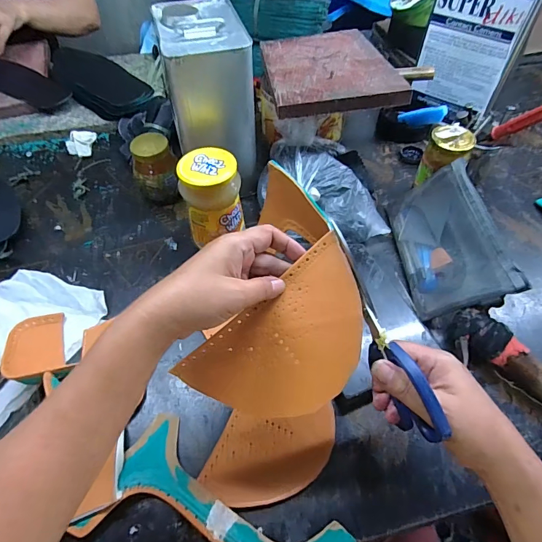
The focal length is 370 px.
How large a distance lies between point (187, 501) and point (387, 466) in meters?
0.20

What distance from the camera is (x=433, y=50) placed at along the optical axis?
2.177ft

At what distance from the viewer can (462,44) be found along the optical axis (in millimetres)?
635

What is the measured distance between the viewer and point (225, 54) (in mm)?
440

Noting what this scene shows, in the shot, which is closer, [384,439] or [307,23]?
[384,439]

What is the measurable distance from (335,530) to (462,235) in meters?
0.38

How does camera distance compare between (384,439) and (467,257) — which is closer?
(384,439)

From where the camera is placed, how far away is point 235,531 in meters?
0.34

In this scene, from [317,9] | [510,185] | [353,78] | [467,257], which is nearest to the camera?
[467,257]

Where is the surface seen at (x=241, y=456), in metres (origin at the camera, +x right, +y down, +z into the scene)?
(-0.030, 0.190, 0.382)

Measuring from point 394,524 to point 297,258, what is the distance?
26.1 cm

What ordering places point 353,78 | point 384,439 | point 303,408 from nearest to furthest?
point 303,408, point 384,439, point 353,78

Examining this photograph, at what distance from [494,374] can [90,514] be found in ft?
1.46

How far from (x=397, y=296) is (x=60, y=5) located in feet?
3.27

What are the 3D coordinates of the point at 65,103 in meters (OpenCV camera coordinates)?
(-0.406, -0.331, 0.740)

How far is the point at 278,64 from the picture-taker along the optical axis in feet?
1.98

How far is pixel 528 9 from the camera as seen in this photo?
0.55 m

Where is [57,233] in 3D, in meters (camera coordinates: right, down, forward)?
(-0.327, -0.058, 0.574)

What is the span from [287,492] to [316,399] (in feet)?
0.37

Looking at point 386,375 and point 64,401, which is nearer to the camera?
point 64,401

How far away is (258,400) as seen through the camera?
0.34 metres

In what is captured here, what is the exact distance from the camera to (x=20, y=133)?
705mm

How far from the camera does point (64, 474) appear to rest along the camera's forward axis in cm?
23.4
